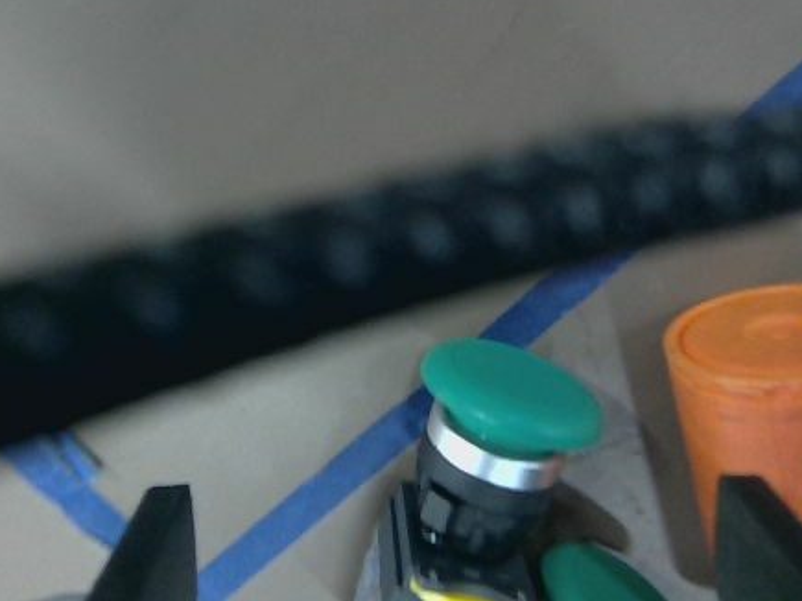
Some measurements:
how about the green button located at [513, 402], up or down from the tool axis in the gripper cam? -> up
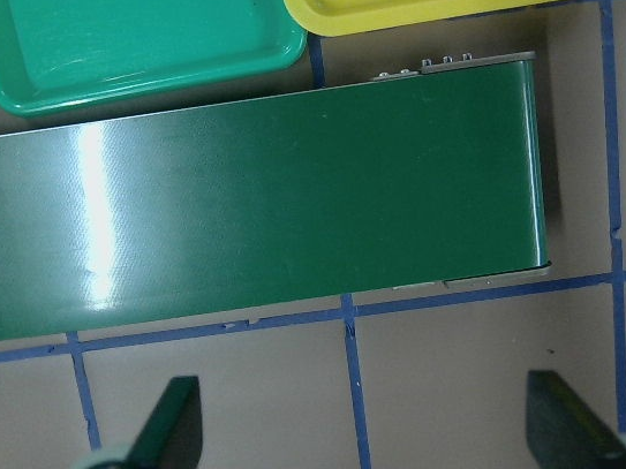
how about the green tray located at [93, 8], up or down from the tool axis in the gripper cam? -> up
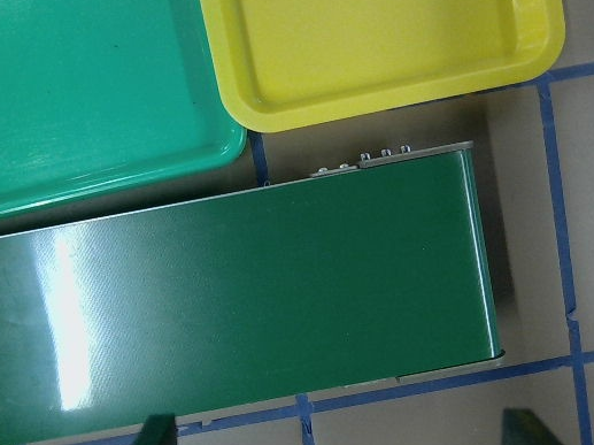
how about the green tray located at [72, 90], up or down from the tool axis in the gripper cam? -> up
